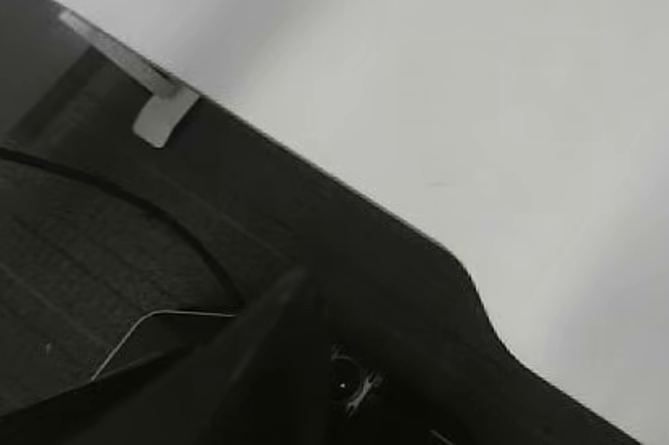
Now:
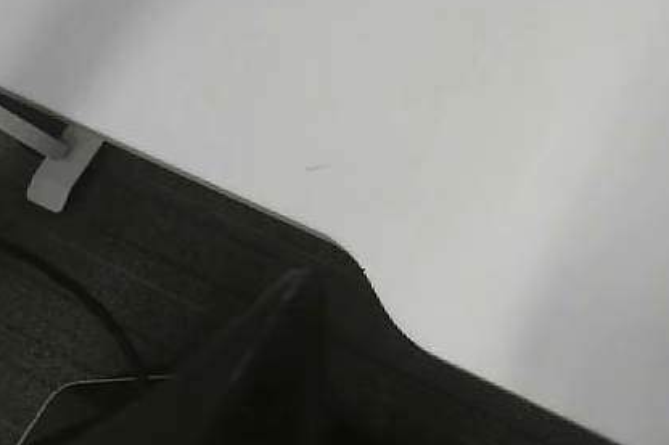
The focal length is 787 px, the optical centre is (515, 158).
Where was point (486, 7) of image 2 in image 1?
[609, 48]
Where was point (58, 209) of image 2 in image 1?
[160, 145]
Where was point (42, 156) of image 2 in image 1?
[150, 93]
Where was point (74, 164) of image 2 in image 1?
[178, 105]
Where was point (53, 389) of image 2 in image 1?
[140, 312]
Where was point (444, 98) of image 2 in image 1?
[560, 132]
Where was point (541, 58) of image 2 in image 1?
[656, 104]
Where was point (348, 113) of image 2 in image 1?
[470, 135]
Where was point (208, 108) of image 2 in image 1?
[344, 115]
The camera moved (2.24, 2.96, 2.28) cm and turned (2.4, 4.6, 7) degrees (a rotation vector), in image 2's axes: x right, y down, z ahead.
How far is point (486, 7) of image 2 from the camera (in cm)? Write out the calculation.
In image 1: (609, 48)
Lens distortion: small
With the camera's turn undone = (609, 48) rotated by (-2.4, -4.6, -7) degrees = (533, 75)
Disparity in y = 75 - 7 = 68 px
Pixels from centre = 75 - 158 = -83 px
Depth = (focal length * move down - pixels from centre * move ahead) / disparity = (787 * 2.96 - (-83) * 2.28) / 68 = (2329.52 - (-189.24)) / 68 = 2518.76 / 68 = 37.0 cm
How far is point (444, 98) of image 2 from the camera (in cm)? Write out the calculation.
In image 1: (560, 132)
Lens distortion: small
With the camera's turn undone = (560, 132) rotated by (-2.4, -4.6, -7) degrees = (495, 163)
Disparity in y = 163 - 98 = 65 px
Pixels from centre = 163 - 158 = 5 px
Depth = (focal length * move down - pixels from centre * move ahead) / disparity = (787 * 2.96 - 5 * 2.28) / 65 = (2329.52 - 11.4) / 65 = 2318.12 / 65 = 35.7 cm
